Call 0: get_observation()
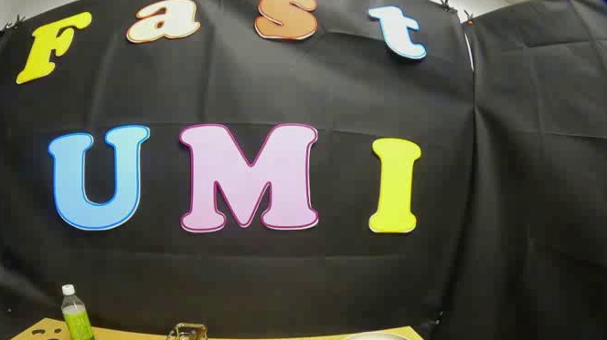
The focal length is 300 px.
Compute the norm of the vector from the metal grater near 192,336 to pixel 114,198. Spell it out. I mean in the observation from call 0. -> forty-seven centimetres
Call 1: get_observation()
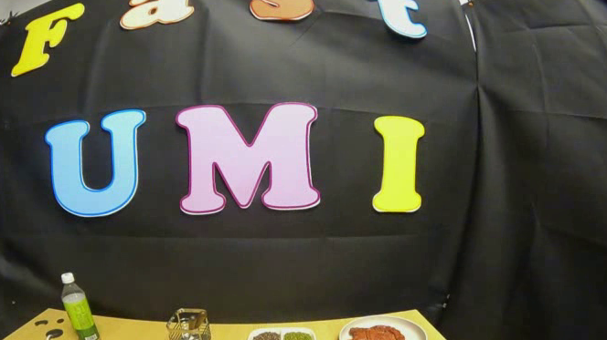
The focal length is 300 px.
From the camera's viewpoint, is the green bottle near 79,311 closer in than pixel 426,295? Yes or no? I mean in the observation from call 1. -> yes
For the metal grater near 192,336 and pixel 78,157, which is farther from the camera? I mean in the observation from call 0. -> pixel 78,157
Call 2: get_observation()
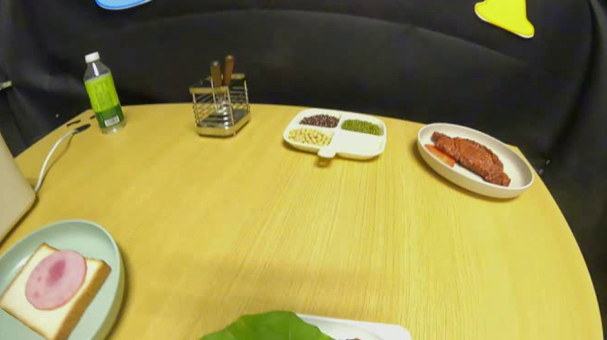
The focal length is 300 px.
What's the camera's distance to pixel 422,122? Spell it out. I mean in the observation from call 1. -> eighty-five centimetres
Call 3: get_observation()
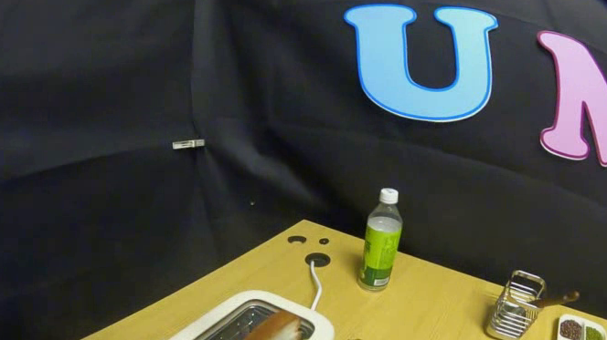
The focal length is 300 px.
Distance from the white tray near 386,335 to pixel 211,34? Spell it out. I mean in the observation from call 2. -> seventy-three centimetres
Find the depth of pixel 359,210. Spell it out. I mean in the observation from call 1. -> eighty centimetres
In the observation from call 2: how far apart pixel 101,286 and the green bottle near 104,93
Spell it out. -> fifty centimetres
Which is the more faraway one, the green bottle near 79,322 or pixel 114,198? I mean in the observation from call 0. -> pixel 114,198
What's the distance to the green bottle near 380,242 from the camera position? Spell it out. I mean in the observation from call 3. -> forty-nine centimetres
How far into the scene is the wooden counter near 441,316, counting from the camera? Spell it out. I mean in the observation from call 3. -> forty-three centimetres
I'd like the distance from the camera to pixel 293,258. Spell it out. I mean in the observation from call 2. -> twenty-seven centimetres
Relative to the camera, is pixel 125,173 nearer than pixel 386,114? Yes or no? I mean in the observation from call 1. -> yes
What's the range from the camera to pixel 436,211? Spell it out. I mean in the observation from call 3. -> sixty-four centimetres
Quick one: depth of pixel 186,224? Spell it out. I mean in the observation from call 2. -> thirty-one centimetres
